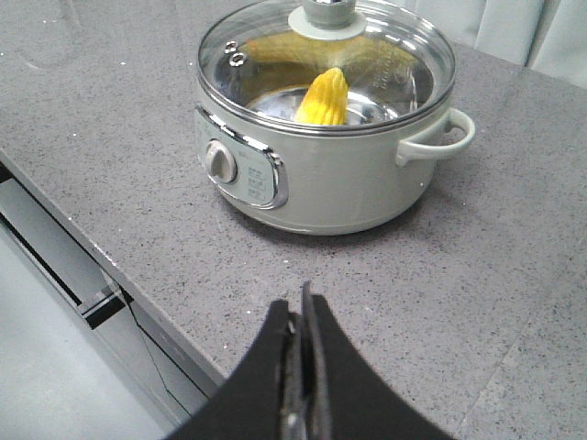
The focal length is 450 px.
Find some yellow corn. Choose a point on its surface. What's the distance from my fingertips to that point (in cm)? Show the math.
Where the fingertips would meet: at (302, 333), depth ~ 11.7 cm
Yellow corn: at (323, 107), depth ~ 44.0 cm
Forward = object depth - fingertip depth = 44.0 - 11.7 = 32.3 cm
Right of the fingertips ~ 2.9 cm
Down from the fingertips ~ -13.1 cm
Distance = sqrt(forward**2 + right**2 + down**2) = sqrt(32.3**2 + 2.9**2 + (-13.1)**2) = 35.0 cm
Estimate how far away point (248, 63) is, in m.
0.474
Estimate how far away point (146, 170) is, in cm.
51.2
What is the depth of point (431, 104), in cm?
36.3
